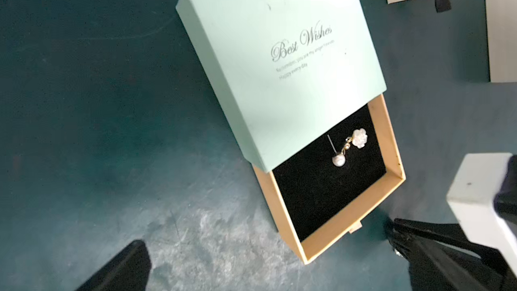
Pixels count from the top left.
(1) How far left/right, up/down and in/out from the fingertips is the mint box seen at [283, 39]? Reply in plain English.
Solution: 0.1 cm right, 5.6 cm up and 6.9 cm forward, relative to the hand.
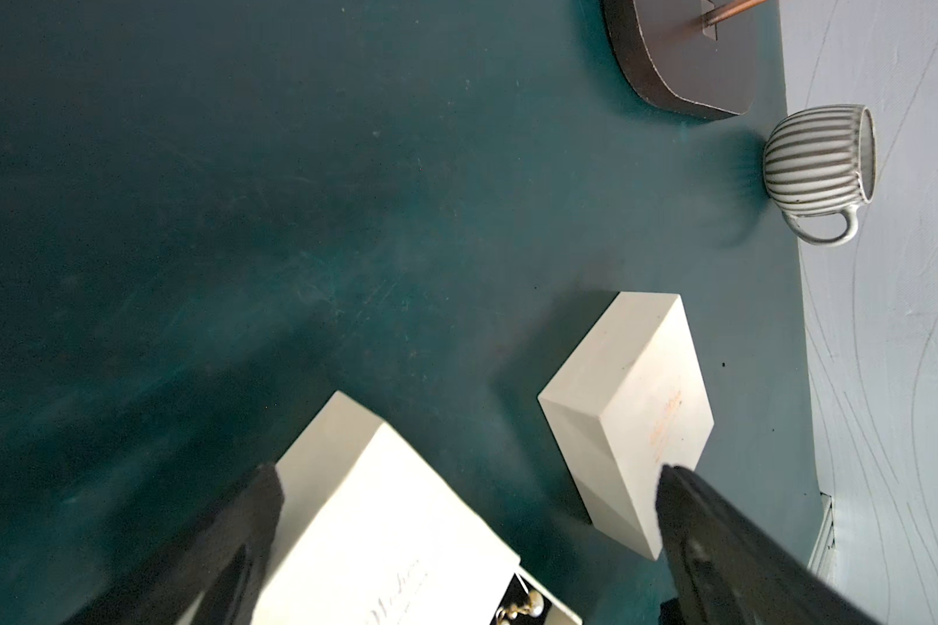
(2) How far left/right, up/down and in/out from the fingertips is the box sleeve seen at [377, 511]? Reply in plain English.
Solution: 2.5 cm left, 1.1 cm down and 0.3 cm forward, relative to the hand.
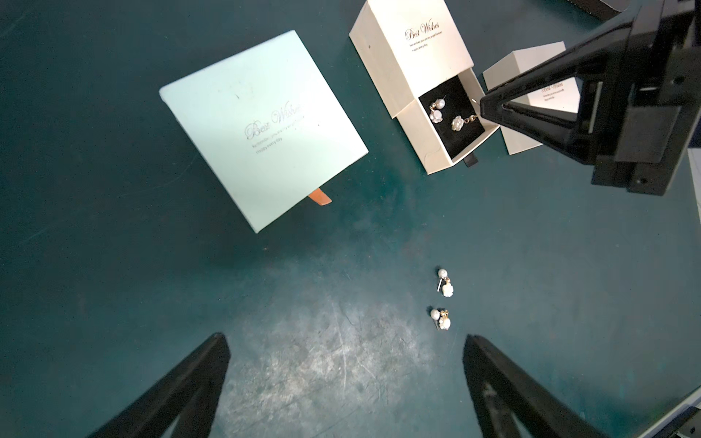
(3) How far left/right, up/down and in/out from the fingertips is the mint box seen at [261, 129]? Reply in plain English.
Solution: 5.1 cm left, 6.5 cm up and 8.8 cm forward, relative to the hand.
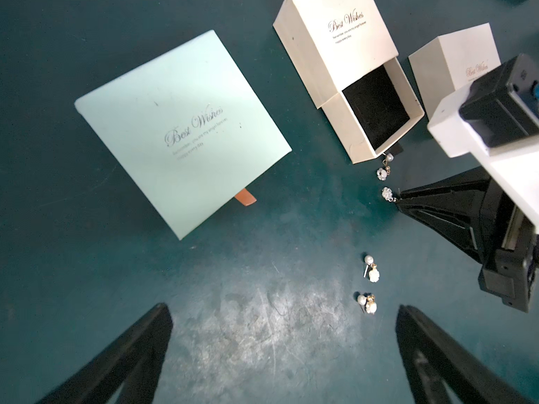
(4) How far left/right, up/down and in/out from the fingertips is the closed mint box seen at [181, 129]? Reply in plain English.
Solution: 6.1 cm left, 5.5 cm up and 7.6 cm forward, relative to the hand.
